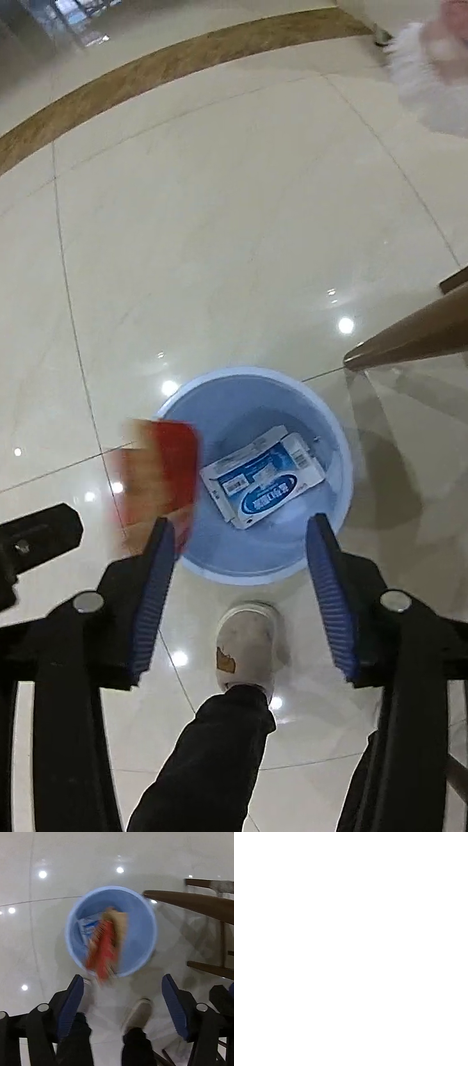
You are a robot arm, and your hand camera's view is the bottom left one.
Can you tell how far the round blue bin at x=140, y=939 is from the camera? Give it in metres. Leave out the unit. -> 0.493
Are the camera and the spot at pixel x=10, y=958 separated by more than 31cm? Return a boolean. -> true
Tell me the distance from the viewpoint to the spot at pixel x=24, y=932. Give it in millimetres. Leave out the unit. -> 573
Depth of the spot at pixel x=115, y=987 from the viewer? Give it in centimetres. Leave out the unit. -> 71.6
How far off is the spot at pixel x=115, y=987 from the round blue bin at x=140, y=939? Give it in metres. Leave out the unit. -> 0.316
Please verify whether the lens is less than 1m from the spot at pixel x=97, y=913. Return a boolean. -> true
